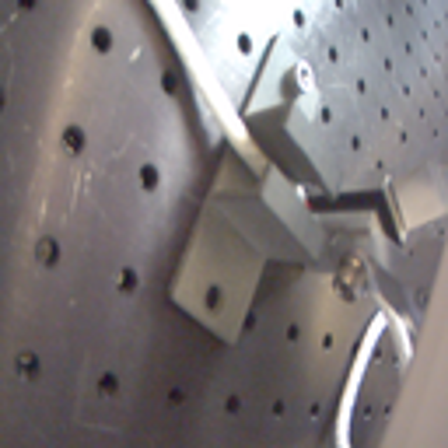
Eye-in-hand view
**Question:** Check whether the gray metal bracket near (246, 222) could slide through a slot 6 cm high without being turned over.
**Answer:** yes

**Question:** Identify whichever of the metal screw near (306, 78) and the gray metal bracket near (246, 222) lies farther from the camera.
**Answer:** the metal screw

